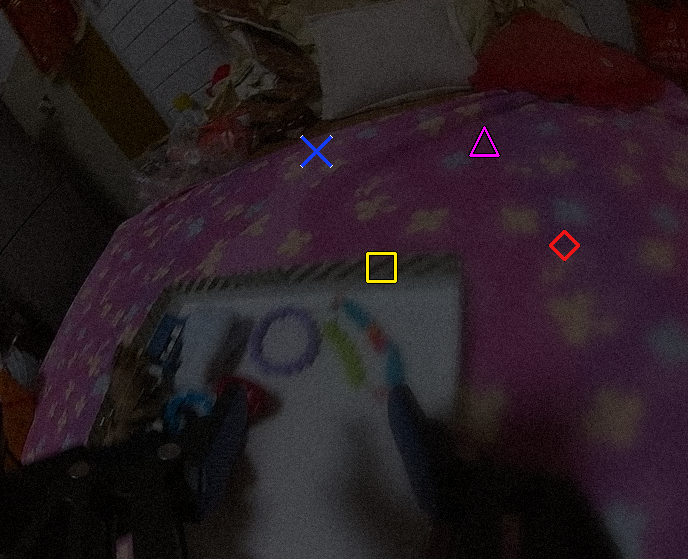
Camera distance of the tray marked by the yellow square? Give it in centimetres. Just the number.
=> 23.3
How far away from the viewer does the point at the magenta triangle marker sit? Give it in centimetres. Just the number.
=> 35.3
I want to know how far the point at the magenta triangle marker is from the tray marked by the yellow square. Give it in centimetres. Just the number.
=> 25.8
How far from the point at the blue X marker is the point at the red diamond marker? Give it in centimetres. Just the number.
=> 41.9
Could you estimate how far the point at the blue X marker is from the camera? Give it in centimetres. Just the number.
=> 51.3
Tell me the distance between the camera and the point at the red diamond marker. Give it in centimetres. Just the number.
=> 21.2
